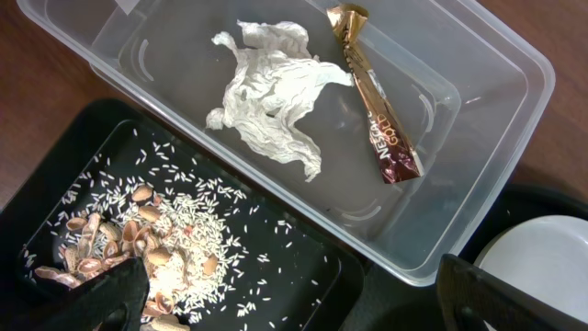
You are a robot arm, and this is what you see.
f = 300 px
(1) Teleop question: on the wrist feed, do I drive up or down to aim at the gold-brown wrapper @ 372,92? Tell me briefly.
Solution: Nudge it up.
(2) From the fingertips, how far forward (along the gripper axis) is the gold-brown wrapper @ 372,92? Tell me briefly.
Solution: About 0.204 metres.
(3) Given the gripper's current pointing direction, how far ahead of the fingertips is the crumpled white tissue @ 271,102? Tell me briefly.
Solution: Still 0.177 metres.
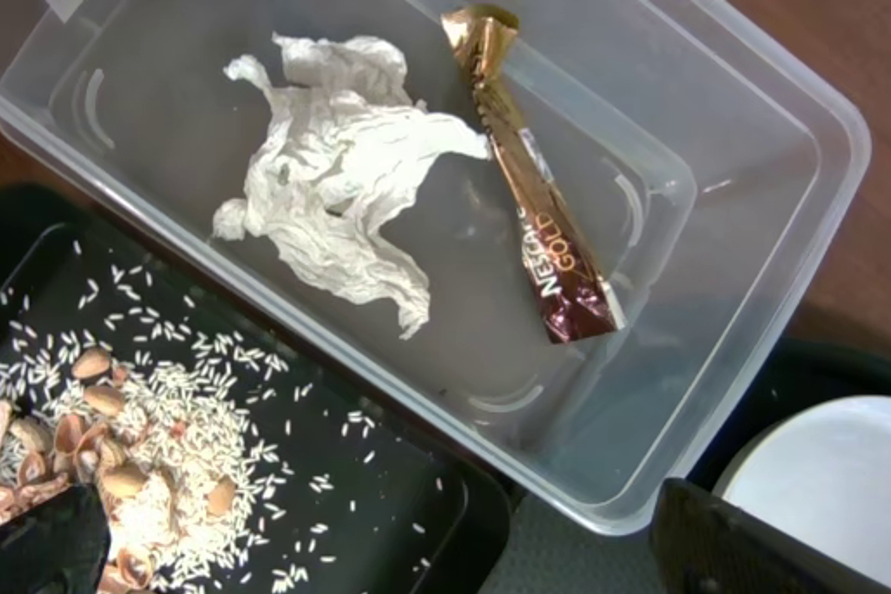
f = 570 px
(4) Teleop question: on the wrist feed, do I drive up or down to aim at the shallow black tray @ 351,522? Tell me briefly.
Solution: Nudge it down.
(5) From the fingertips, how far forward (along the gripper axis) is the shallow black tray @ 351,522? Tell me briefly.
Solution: About 0.134 metres.
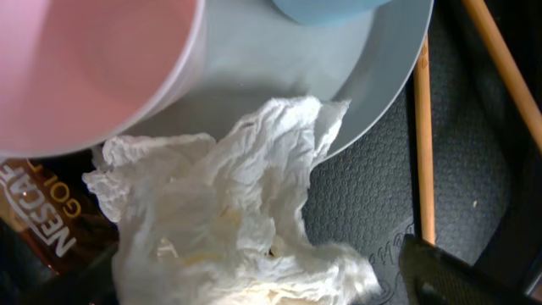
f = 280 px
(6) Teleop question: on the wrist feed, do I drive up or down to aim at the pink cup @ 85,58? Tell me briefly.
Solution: Nudge it up.
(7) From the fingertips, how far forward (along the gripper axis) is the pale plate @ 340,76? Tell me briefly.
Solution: About 0.081 metres.
